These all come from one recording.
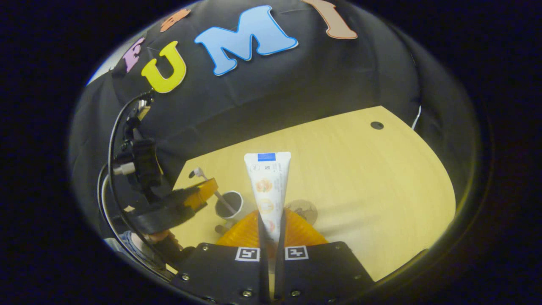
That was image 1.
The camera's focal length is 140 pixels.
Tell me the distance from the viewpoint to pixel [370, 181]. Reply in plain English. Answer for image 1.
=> It's roughly 27.4 cm from the lens.
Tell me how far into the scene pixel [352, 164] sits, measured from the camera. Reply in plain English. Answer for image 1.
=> Roughly 33.1 cm from the viewpoint.
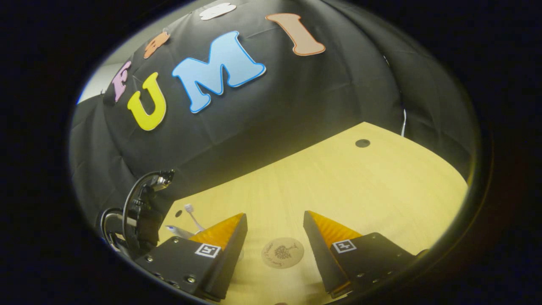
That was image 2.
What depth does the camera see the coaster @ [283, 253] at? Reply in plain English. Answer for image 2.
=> It's about 21.7 cm away.
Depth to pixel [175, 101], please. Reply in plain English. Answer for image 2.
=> I'd estimate 42.7 cm.
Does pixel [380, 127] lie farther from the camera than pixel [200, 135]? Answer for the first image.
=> nope
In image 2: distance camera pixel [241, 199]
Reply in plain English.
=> Pixel [241, 199] sits about 44.0 cm away.
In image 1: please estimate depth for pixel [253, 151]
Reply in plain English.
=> The depth is 55.8 cm.
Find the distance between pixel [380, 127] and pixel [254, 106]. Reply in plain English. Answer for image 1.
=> About 49.0 cm apart.
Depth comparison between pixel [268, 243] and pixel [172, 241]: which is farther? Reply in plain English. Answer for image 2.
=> Pixel [268, 243].
